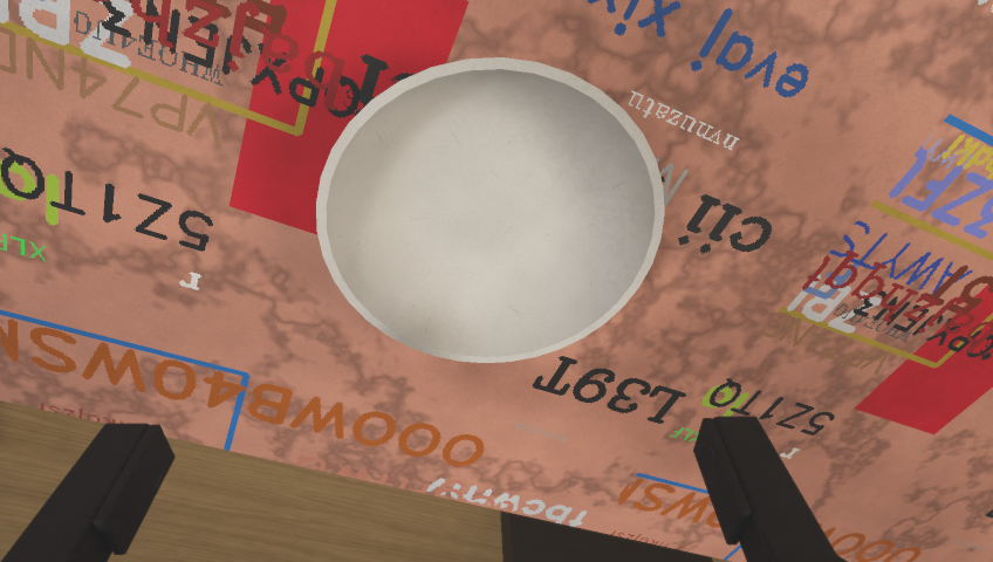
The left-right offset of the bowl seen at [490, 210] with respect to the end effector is 12 millimetres to the right.
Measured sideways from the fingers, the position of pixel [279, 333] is 74 millimetres to the left.
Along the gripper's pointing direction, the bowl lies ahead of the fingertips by 108 millimetres.
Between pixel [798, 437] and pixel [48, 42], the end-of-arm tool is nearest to pixel [48, 42].
